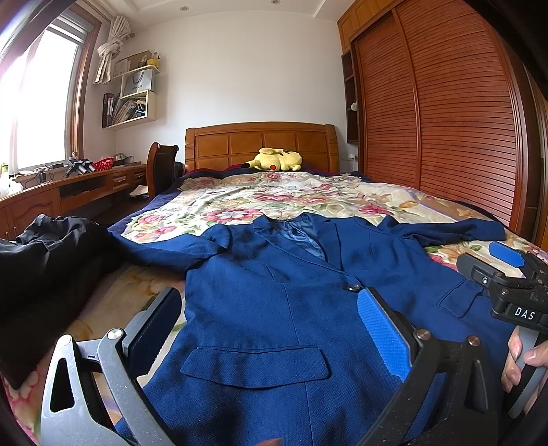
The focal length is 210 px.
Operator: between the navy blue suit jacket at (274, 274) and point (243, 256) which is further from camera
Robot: point (243, 256)
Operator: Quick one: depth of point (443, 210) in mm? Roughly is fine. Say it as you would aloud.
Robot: five hundred seventy-four millimetres
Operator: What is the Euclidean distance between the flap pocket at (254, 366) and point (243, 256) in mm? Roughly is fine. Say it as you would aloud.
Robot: two hundred thirty-three millimetres
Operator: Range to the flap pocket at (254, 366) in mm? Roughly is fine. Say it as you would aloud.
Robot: one hundred fifty-six millimetres
